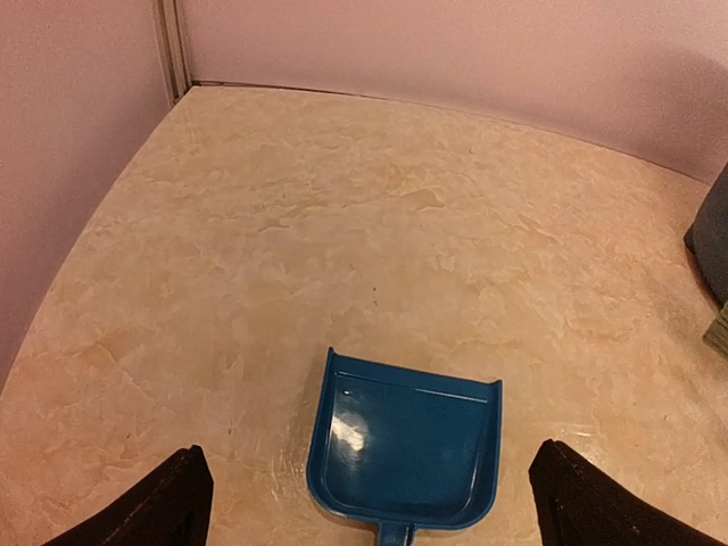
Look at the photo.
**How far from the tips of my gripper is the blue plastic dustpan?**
My estimate: 0.165 m.

